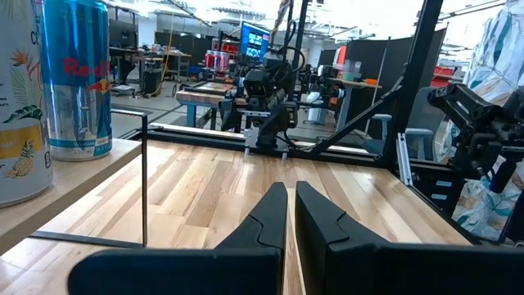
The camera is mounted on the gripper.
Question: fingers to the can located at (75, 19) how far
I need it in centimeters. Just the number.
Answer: 21.8

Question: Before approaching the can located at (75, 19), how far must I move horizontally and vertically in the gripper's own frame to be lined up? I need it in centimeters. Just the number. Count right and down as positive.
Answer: (-15.6, -8.1)

